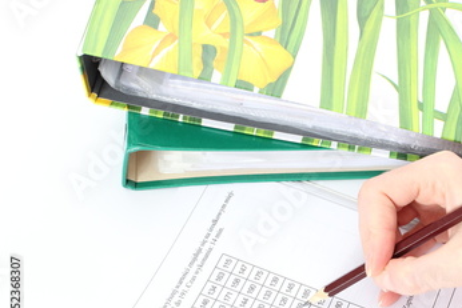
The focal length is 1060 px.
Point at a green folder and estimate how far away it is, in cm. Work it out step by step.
Location: (230, 158)
Endpoints: (126, 150), (403, 163)
Size in the image = √((403 - 126)² + (163 - 150)²) = 277 px
Actual size ≈ 17.5 cm
Depth = focal length · actual size / size in the image = 1060 · 17.5 / 277 = 67.0 cm
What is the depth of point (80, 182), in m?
0.668
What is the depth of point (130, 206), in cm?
66.2
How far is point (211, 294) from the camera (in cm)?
62.6
